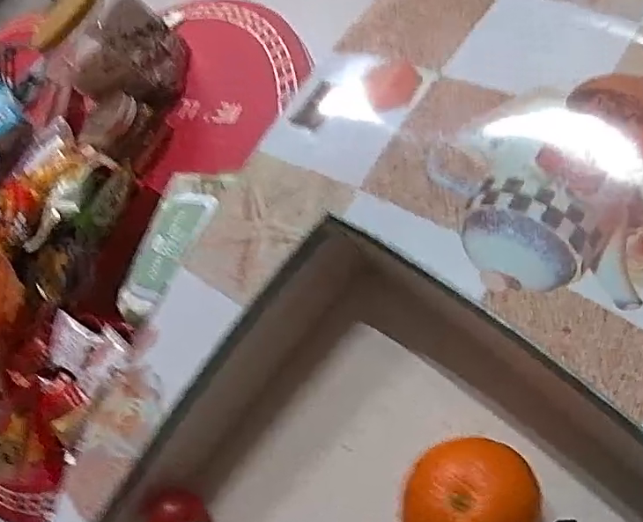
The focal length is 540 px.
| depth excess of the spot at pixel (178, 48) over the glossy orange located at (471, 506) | 22 inches |
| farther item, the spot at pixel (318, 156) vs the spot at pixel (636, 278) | the spot at pixel (318, 156) |
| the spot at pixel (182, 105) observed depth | 25 inches |
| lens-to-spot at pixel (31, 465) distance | 21 inches |
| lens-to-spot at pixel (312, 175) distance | 9 inches |
